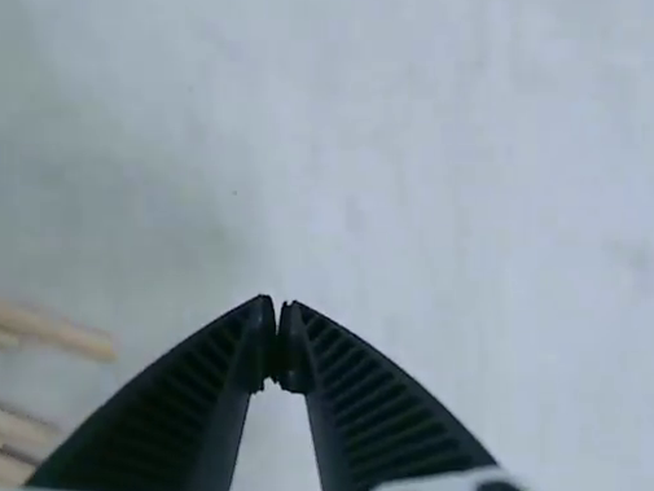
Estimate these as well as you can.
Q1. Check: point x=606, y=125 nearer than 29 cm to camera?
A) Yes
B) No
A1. A) Yes

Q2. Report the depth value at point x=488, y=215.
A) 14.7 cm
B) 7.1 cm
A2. A) 14.7 cm

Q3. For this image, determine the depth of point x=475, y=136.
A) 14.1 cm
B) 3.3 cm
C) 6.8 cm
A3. A) 14.1 cm

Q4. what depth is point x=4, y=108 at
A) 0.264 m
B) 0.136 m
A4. B) 0.136 m

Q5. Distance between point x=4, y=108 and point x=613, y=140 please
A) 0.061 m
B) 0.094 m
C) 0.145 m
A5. C) 0.145 m

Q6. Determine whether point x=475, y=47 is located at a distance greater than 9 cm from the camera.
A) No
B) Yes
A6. B) Yes

